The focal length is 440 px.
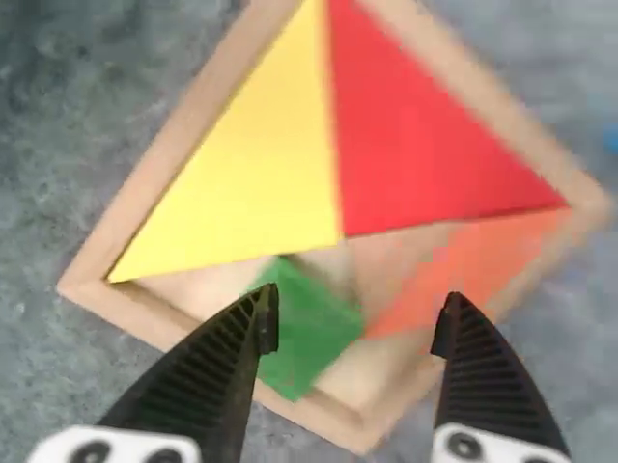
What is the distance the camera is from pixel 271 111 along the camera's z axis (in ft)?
0.436

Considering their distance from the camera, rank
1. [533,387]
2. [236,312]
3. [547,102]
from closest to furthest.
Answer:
[533,387] → [236,312] → [547,102]

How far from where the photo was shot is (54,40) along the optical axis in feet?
0.410

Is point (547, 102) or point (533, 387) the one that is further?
point (547, 102)

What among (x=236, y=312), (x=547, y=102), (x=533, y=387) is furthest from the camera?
(x=547, y=102)

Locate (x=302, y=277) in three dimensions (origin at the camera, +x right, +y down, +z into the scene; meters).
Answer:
(-0.001, 0.017, 0.145)

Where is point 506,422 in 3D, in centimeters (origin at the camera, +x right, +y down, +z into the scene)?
(3.7, 3.5, 8.0)

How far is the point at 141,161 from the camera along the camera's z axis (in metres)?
0.135

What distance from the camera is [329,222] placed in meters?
0.143

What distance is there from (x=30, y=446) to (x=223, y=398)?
11.9cm

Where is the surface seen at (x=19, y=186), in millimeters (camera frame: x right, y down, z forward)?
(-87, -12, 134)

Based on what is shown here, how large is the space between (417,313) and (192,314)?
79 millimetres

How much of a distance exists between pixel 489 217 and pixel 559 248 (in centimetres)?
3.4

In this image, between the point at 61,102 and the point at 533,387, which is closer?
the point at 533,387

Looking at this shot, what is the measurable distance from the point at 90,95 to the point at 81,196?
31 mm

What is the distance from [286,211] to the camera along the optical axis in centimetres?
14.1

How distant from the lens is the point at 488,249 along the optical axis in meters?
0.153

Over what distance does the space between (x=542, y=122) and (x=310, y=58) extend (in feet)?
0.269

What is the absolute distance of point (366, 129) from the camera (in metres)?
0.137

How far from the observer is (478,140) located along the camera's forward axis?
14.2cm

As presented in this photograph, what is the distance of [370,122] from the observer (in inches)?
5.37

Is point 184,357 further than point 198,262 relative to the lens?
No

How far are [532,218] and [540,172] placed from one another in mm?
16
